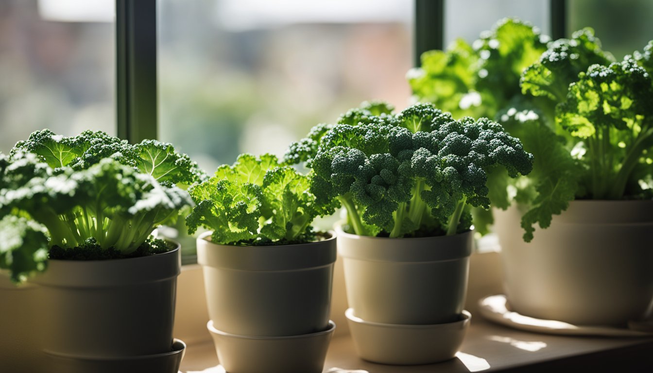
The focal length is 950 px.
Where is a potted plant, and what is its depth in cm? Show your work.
Pixel: (405, 206)
Opposite edges: (402, 361), (411, 106)
Span in pixels = √((411 - 402)² + (361 - 106)²) = 255 px
True span ≈ 23.0 cm
Depth = focal length × true span / span in pixels = 950 × 23.0 / 255 = 85.7 cm
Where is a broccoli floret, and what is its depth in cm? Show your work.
Pixel: (413, 170)
Opposite edges: (311, 184), (531, 157)
Span in pixels = √((531 - 311)² + (184 - 157)²) = 222 px
True span ≈ 18.9 cm
Depth = focal length × true span / span in pixels = 950 × 18.9 / 222 = 80.9 cm
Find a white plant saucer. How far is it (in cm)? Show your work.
Pixel: (407, 341)
Opposite edges: (351, 337), (462, 340)
Span in pixels = √((462 - 351)² + (340 - 337)²) = 111 px
True span ≈ 10.2 cm
Depth = focal length × true span / span in pixels = 950 × 10.2 / 111 = 87.3 cm
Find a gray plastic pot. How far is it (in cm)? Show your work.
Pixel: (109, 307)
Opposite edges: (41, 316), (174, 296)
Span in pixels = √((174 - 41)² + (316 - 296)²) = 134 px
True span ≈ 10.7 cm
Depth = focal length × true span / span in pixels = 950 × 10.7 / 134 = 75.9 cm
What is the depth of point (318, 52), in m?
1.100
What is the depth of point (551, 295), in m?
0.983
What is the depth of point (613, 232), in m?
0.947
